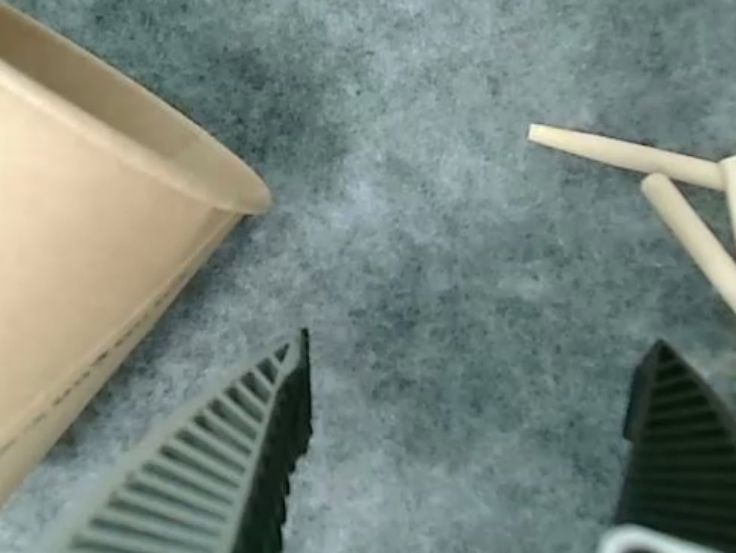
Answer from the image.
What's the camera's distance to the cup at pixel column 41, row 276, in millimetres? approximately 93 mm
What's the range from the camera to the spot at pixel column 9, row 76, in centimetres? approximately 7.9 cm
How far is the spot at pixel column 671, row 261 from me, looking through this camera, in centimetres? approximately 14.9 cm
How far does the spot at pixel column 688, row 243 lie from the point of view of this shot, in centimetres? approximately 14.2 cm
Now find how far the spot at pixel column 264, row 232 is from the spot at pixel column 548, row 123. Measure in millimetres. approximately 70 mm
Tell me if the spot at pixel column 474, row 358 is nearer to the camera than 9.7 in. yes
